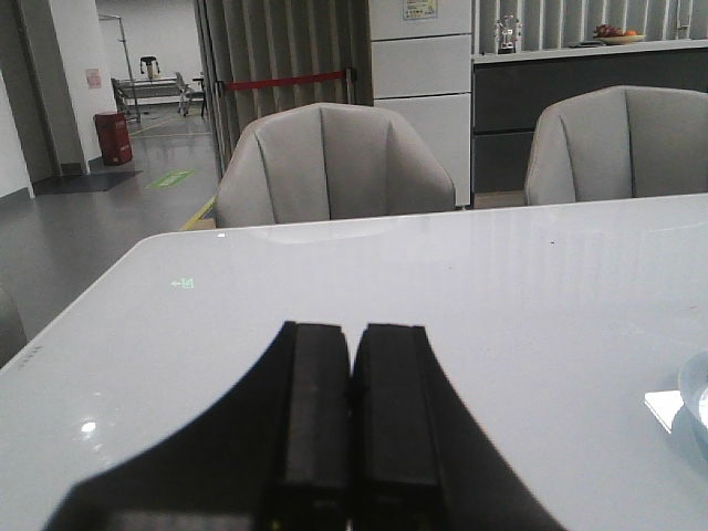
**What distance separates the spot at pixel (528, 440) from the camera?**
38.2 cm

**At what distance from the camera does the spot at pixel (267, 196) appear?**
112.3 cm

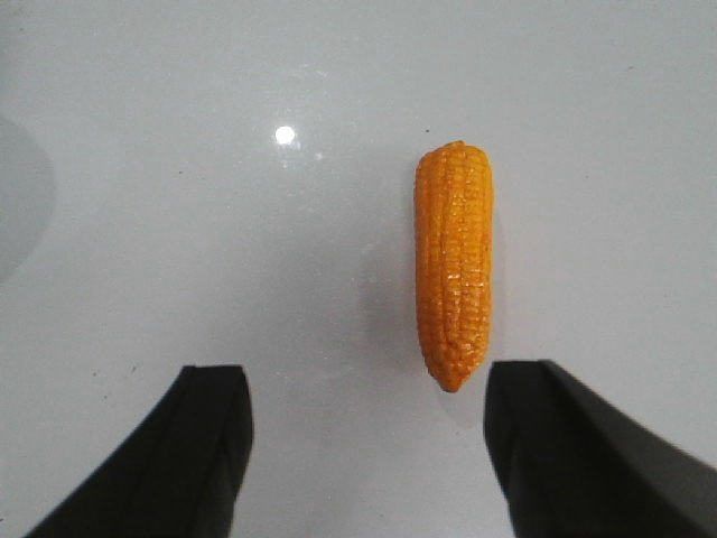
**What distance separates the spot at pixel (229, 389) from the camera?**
10.2 cm

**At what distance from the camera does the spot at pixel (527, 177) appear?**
34.0 cm

